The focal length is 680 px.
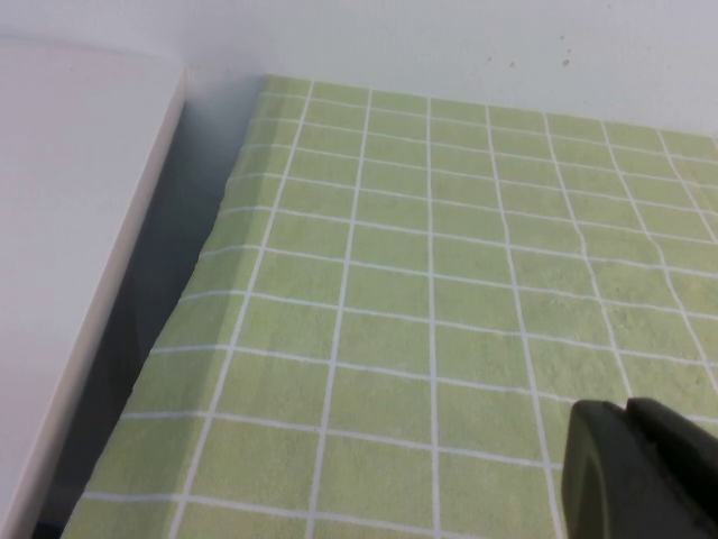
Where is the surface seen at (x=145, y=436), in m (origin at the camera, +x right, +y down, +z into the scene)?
(-0.085, 0.064, 0.278)

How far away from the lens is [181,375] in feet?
1.003

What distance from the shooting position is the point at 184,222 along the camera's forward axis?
654 mm

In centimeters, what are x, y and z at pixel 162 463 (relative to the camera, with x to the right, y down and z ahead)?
(-7.6, 7.3, 26.9)

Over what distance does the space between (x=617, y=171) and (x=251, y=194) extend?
276 mm

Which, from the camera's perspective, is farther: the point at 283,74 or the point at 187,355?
the point at 283,74

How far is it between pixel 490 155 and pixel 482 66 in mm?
92

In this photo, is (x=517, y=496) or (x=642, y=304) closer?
(x=517, y=496)

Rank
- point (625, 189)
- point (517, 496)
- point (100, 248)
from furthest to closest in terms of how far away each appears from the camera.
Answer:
point (625, 189)
point (100, 248)
point (517, 496)

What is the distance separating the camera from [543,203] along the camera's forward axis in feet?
1.506

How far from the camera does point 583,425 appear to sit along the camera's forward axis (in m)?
0.098

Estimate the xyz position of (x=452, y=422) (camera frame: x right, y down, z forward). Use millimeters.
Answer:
(44, 64, 305)

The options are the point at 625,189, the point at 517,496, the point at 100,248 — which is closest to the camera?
the point at 517,496

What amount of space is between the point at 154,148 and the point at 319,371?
0.235 metres

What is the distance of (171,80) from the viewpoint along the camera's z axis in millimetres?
542

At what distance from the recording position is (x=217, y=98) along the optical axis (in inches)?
22.47

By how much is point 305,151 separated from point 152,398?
9.10 inches

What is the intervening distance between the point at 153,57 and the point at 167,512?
411 millimetres

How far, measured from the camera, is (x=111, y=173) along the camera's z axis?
1.431ft

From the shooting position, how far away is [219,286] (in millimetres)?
357

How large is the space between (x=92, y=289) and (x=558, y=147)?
1.167 feet

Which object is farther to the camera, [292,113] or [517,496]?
[292,113]

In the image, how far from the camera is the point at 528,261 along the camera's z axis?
40.7 cm
